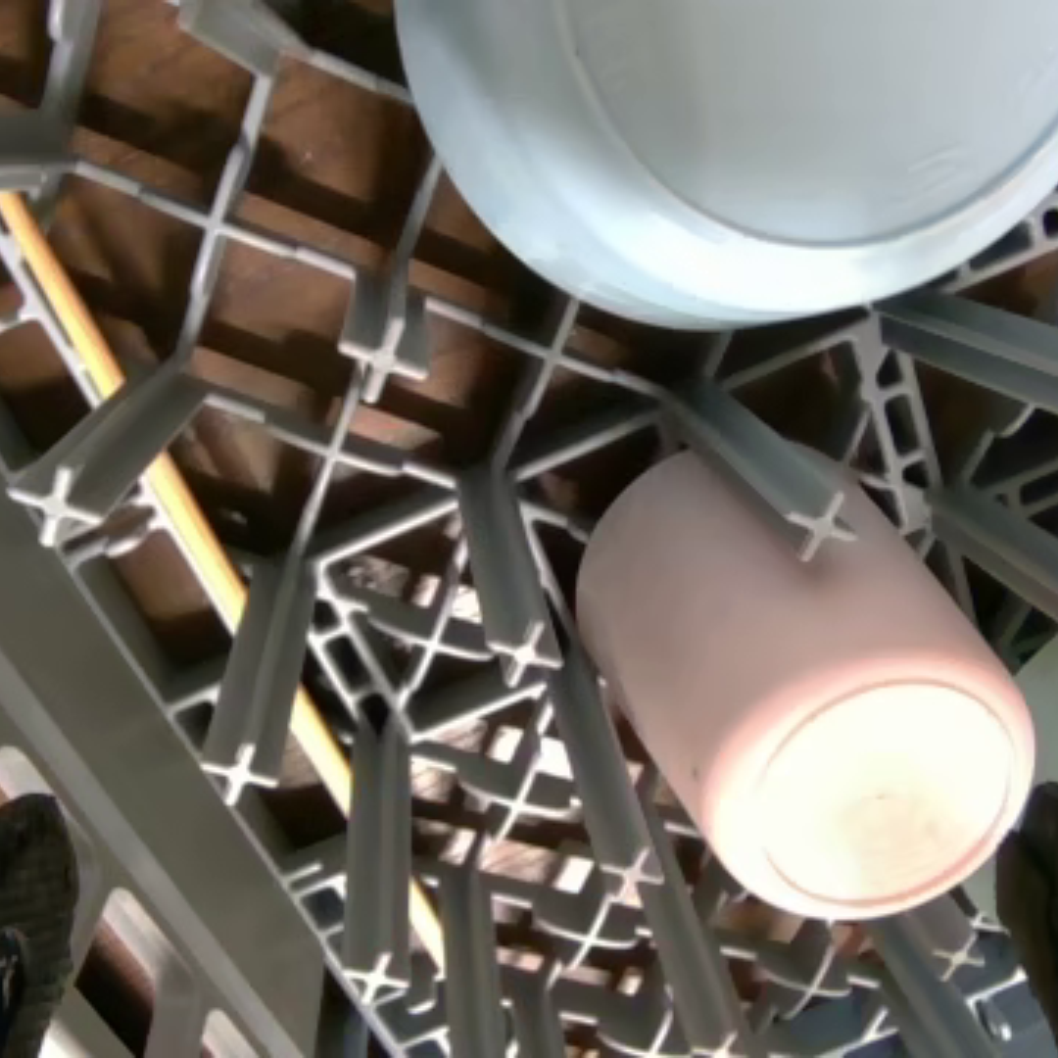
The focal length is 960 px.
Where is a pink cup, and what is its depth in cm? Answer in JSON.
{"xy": [812, 692], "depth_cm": 14.9}
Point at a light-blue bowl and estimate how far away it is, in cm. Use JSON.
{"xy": [768, 133], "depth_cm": 12.9}
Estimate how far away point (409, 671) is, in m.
0.244
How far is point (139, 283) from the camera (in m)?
0.219
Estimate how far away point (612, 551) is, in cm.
20.9
